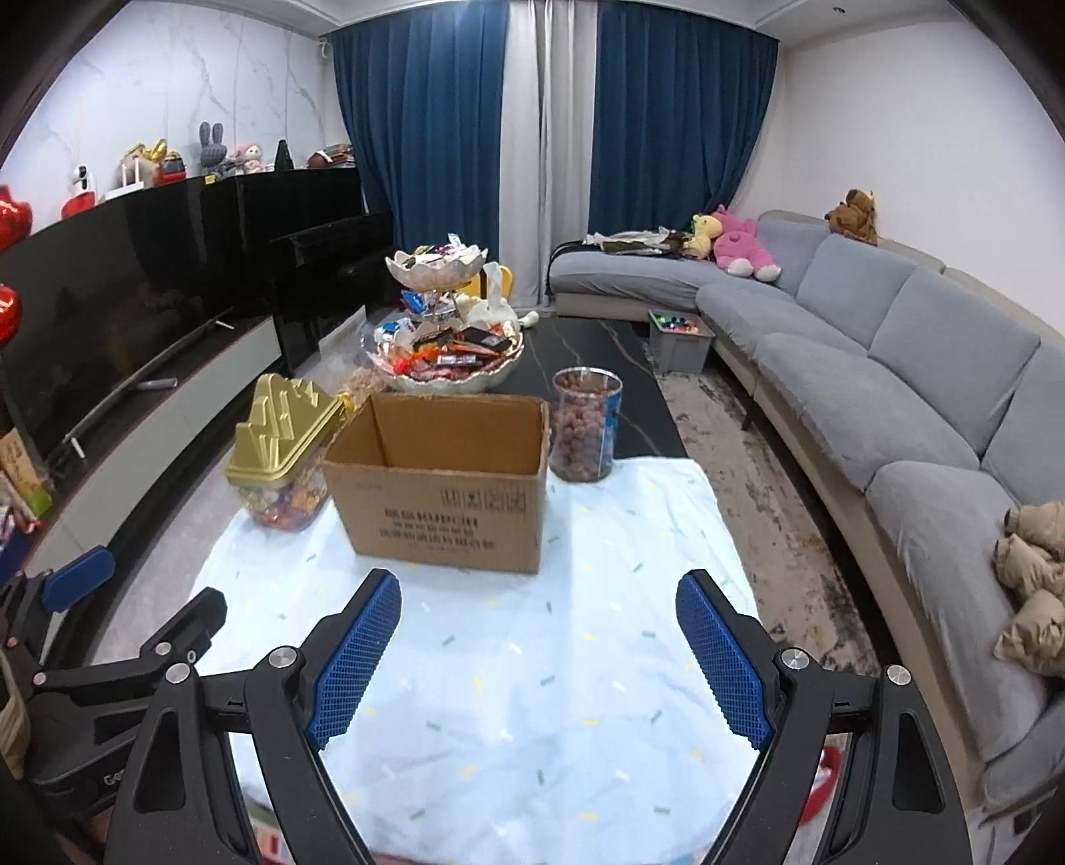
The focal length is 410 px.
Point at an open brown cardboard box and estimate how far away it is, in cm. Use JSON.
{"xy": [443, 486], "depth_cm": 38.7}
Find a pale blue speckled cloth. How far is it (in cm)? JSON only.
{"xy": [520, 699], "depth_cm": 34.5}
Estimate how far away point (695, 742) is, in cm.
29.8
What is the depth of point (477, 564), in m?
0.462
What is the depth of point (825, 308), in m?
1.518
